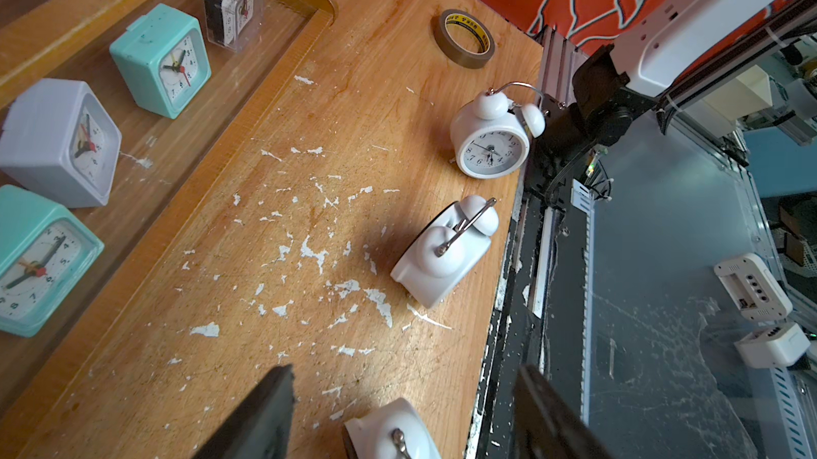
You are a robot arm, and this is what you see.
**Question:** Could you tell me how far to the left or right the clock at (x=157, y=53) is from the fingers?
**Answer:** left: 17.4 cm

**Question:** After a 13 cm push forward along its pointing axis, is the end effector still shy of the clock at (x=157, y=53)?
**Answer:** yes

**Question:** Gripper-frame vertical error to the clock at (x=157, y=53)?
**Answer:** up: 5.7 cm

